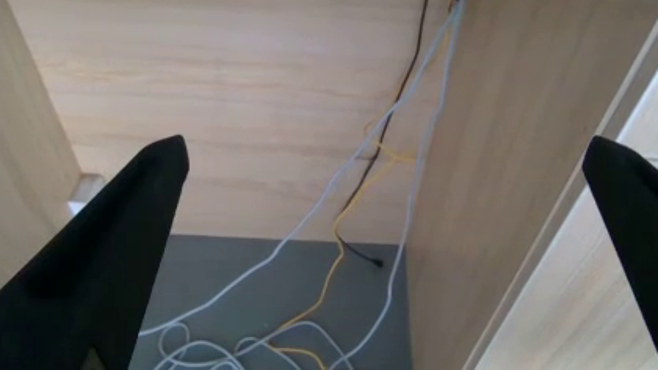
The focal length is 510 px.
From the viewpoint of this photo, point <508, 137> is 63.9 cm away.
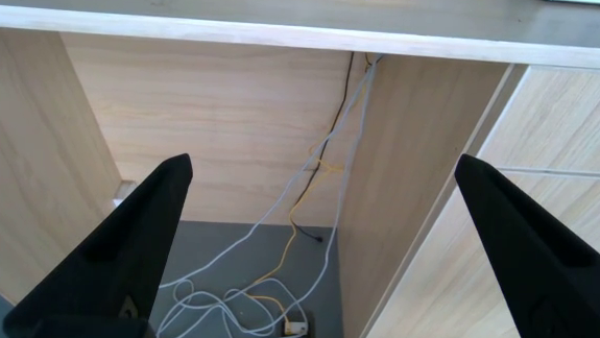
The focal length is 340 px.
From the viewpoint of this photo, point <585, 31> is 26.9 cm away.
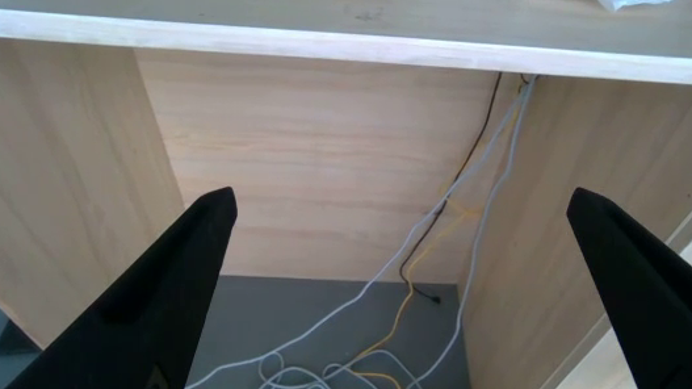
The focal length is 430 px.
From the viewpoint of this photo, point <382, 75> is 88.1 cm away.
